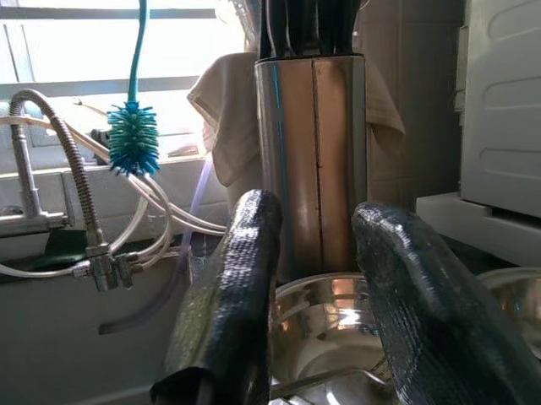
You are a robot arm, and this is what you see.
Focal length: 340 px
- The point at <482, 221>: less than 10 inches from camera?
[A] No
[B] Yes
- A
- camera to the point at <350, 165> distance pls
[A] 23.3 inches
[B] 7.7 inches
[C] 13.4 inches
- C
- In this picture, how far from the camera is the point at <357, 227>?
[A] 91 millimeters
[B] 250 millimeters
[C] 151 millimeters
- A
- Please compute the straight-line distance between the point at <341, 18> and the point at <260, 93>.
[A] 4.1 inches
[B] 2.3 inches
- A
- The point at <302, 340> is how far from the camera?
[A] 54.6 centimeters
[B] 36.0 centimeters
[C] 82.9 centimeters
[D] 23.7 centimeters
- D
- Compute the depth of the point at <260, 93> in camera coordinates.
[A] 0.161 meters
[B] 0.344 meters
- B
